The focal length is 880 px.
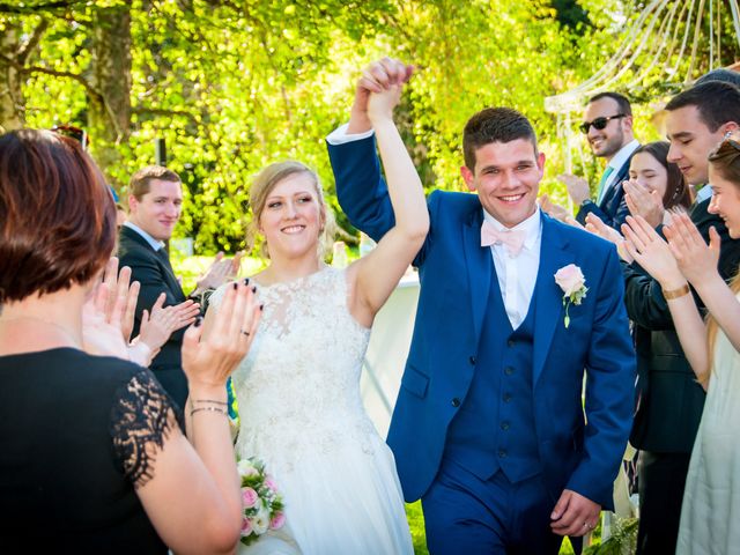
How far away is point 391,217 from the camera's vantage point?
10.7 ft

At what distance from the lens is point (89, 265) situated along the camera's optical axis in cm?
182

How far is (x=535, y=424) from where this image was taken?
3150 millimetres

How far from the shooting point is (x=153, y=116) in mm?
10578

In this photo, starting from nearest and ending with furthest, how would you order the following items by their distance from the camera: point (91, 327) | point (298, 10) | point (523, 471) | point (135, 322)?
1. point (91, 327)
2. point (523, 471)
3. point (135, 322)
4. point (298, 10)

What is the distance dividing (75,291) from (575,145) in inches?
549

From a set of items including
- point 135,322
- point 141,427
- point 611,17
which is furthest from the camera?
point 611,17

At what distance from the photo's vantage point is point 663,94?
8992 millimetres

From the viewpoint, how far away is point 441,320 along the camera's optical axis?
3281 millimetres

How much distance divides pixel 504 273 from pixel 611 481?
84cm

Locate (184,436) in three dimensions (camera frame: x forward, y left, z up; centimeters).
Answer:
(177, 37, -32)

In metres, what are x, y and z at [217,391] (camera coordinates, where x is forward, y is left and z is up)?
(1.96, 0.34, -0.25)

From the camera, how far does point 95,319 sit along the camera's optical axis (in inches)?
90.7

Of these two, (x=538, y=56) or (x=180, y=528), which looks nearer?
(x=180, y=528)

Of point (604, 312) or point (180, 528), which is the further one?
point (604, 312)

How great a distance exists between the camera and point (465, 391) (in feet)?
10.3

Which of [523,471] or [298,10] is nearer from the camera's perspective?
[523,471]

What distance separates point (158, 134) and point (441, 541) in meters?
8.00

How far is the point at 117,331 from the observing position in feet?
7.57

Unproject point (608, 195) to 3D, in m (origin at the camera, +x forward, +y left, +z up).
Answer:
(5.79, -1.57, 0.54)

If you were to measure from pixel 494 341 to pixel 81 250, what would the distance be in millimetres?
1782

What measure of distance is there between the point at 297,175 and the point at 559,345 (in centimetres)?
123

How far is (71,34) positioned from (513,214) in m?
8.24
